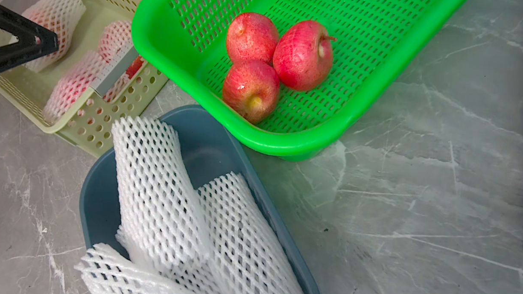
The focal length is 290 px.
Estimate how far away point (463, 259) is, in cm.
24.1
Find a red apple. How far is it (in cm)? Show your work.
Pixel: (251, 88)
Edge pixels: (229, 71), (275, 106)
Apparent span = √((275 − 229)² + (106 − 71)²) = 58 px
True span ≈ 5.8 cm
Distance = focal length × true span ÷ apparent span = 290 × 5.8 ÷ 58 = 29.0 cm
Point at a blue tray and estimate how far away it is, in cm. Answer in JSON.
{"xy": [214, 155], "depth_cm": 33.5}
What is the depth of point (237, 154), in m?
0.26
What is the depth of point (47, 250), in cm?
35.7
